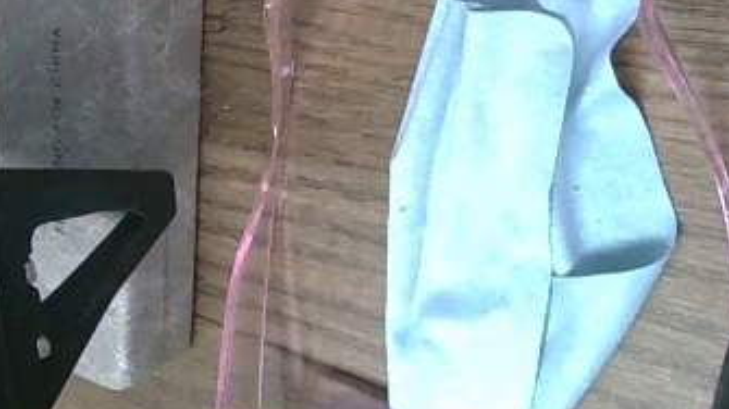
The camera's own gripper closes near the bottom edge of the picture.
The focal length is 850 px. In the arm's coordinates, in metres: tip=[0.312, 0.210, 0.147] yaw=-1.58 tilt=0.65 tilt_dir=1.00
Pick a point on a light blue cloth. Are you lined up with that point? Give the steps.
Light blue cloth: pixel (529, 207)
Where the gripper would land if lowered vertically: (641, 181)
Error right in the image ≈ -0.026 m
Error up in the image ≈ -0.009 m
Image right, in the arm's axes = (cos(yaw), sin(yaw)) = (cos(-1.58), sin(-1.58)) = (-0.009, -1.000)
Image up, in the arm's axes = (-sin(yaw), cos(yaw)) = (1.000, -0.009)
Move = error right × image right + error up × image up = -0.026 × (-0.009, -1.000) + (-0.009) × (1.000, -0.009) = (-0.009, 0.026) m
Goal = tip + move = (0.312, 0.210) + (-0.009, 0.026) = (0.303, 0.236) m
Length of the move = √((-0.009)² + 0.026²) = 0.028 m
Lined up (within 0.02 m)? 0.028 ≥ 0.02, so no
